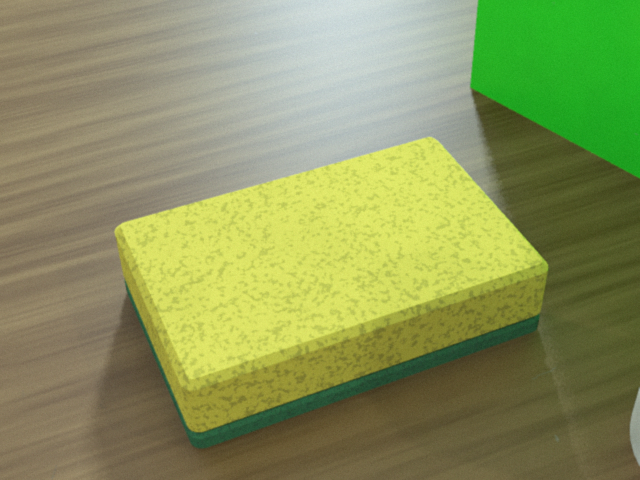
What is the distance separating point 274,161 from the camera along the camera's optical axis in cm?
36.5

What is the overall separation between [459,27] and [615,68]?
0.10m

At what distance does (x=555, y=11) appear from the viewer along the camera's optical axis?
13.71 inches

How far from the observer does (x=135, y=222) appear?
0.30 meters

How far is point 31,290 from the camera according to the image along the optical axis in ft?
1.04

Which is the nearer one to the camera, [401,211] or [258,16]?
[401,211]

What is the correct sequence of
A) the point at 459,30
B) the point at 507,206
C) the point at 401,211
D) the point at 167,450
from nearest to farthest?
the point at 167,450 → the point at 401,211 → the point at 507,206 → the point at 459,30

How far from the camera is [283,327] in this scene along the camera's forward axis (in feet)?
0.88

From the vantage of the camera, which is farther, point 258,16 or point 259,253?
point 258,16

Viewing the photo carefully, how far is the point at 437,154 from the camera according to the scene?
0.32 m

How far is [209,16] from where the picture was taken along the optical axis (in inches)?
17.45

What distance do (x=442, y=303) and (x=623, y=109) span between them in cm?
11.6

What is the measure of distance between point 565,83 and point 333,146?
0.09 metres

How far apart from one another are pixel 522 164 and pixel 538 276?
8.6 cm

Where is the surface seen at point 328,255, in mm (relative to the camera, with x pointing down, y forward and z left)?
(4, 288, -2)

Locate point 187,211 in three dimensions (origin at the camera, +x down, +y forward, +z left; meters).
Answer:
(-0.008, 0.304, 0.039)

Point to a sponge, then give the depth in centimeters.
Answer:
[325,286], 27.9 centimeters

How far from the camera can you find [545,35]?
1.170ft
